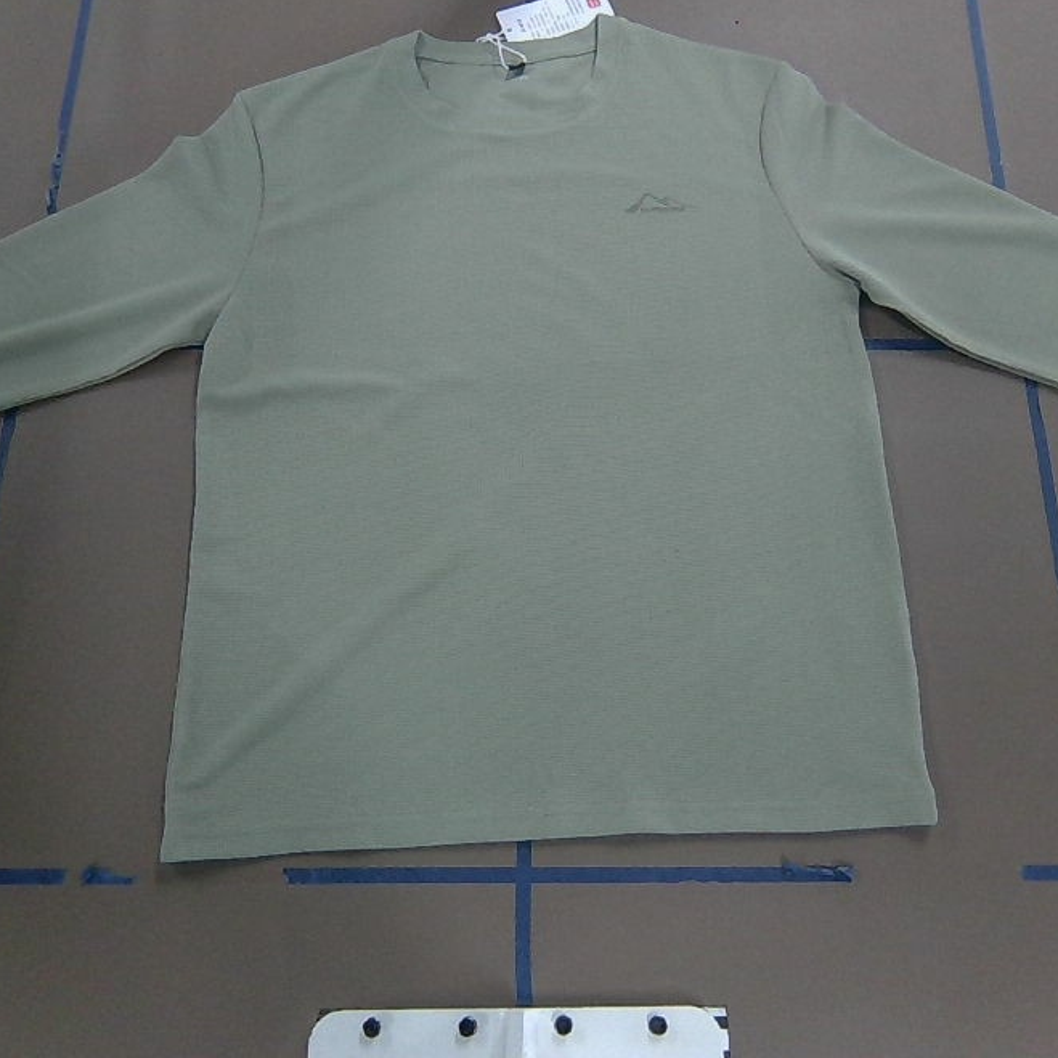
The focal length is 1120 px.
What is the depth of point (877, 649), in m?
0.808
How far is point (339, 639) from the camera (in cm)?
80.4
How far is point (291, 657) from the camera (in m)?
0.803
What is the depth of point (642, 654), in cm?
80.9
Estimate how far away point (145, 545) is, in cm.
83.4
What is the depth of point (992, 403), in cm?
88.9
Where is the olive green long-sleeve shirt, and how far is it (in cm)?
(537, 492), 85.0 cm
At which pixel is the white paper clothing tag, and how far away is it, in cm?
(578, 5), 102.0 cm
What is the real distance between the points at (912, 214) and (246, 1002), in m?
0.779
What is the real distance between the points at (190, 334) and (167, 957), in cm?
45.4
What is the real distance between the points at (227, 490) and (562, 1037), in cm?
45.0
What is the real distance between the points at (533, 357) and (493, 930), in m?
0.425
